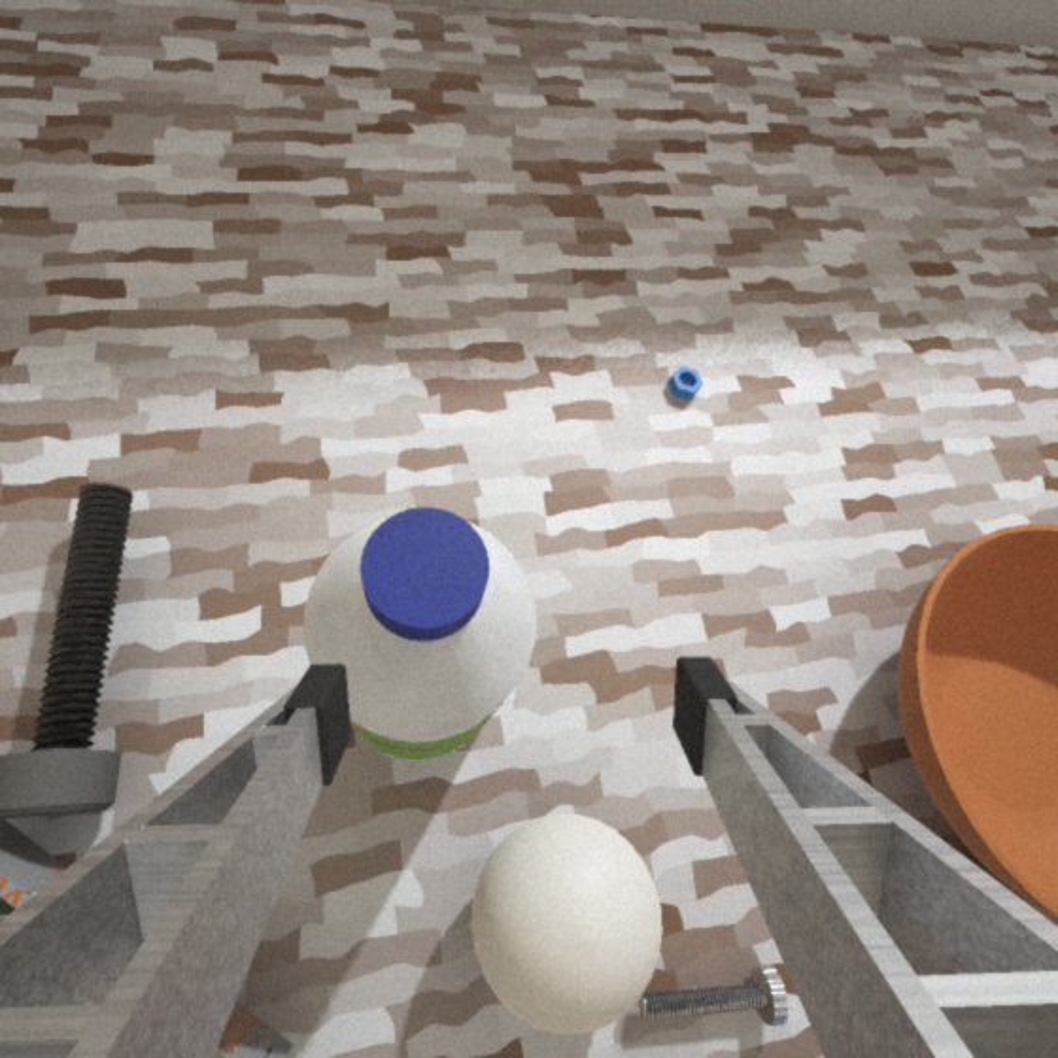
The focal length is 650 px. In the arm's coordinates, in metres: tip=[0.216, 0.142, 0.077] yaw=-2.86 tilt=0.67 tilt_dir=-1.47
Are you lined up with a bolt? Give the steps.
Bolt: at (724, 998)
Going straight down, the gripper lands at: (466, 748)
Offset right in the picture ≈ 0.098 m
Offset up in the picture ≈ -0.093 m
Picture right, in the arm's axes = (cos(yaw), sin(yaw)) = (cos(-2.86), sin(-2.86)) = (-0.961, -0.278)
Picture up, in the arm's axes = (-sin(yaw), cos(yaw)) = (0.278, -0.961)
Move = offset right · picture right + offset up · picture up = 0.098 · (-0.961, -0.278) + (-0.093) · (0.278, -0.961) = (-0.120, 0.062) m
Target = tip + move = (0.216, 0.142) + (-0.120, 0.062) = (0.096, 0.204) m
Distance to move = √((-0.120)² + 0.062²) = 0.135 m
Lined up (within 0.02 m)? 0.135 ≥ 0.02, so no
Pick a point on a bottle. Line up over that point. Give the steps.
Bottle: at (422, 601)
Going straight down, the gripper lands at: (466, 748)
Offset right in the picture ≈ -0.021 m
Offset up in the picture ≈ 0.021 m
Picture right, in the arm's axes = (cos(yaw), sin(yaw)) = (cos(-2.86), sin(-2.86)) = (-0.961, -0.278)
Picture up, in the arm's axes = (-sin(yaw), cos(yaw)) = (0.278, -0.961)
Move = offset right · picture right + offset up · picture up = -0.021 · (-0.961, -0.278) + 0.021 · (0.278, -0.961) = (0.026, -0.014) m
Target = tip + move = (0.216, 0.142) + (0.026, -0.014) = (0.242, 0.128) m
Distance to move = √(0.026² + (-0.014)²) = 0.030 m
Lined up already (within 0.02 m)? 0.030 ≥ 0.02, so no
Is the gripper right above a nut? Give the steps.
Nut: at (681, 388)
Going straight down, the gripper lands at: (466, 748)
Offset right in the picture ≈ 0.118 m
Offset up in the picture ≈ 0.189 m
Picture right, in the arm's axes = (cos(yaw), sin(yaw)) = (cos(-2.86), sin(-2.86)) = (-0.961, -0.278)
Picture up, in the arm's axes = (-sin(yaw), cos(yaw)) = (0.278, -0.961)
Move = offset right · picture right + offset up · picture up = 0.118 · (-0.961, -0.278) + 0.189 · (0.278, -0.961) = (-0.061, -0.214) m
Target = tip + move = (0.216, 0.142) + (-0.061, -0.214) = (0.155, -0.072) m
Distance to move = √((-0.061)² + (-0.214)²) = 0.223 m
Lined up (within 0.02 m)? 0.223 ≥ 0.02, so no
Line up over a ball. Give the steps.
Ball: at (565, 924)
Going straight down, the gripper lands at: (466, 748)
Offset right in the picture ≈ 0.027 m
Offset up in the picture ≈ -0.058 m
Picture right, in the arm's axes = (cos(yaw), sin(yaw)) = (cos(-2.86), sin(-2.86)) = (-0.961, -0.278)
Picture up, in the arm's axes = (-sin(yaw), cos(yaw)) = (0.278, -0.961)
Move = offset right · picture right + offset up · picture up = 0.027 · (-0.961, -0.278) + (-0.058) · (0.278, -0.961) = (-0.042, 0.048) m
Target = tip + move = (0.216, 0.142) + (-0.042, 0.048) = (0.174, 0.190) m
Distance to move = √((-0.042)² + 0.048²) = 0.064 m
Lined up already (within 0.02 m)? 0.064 ≥ 0.02, so no
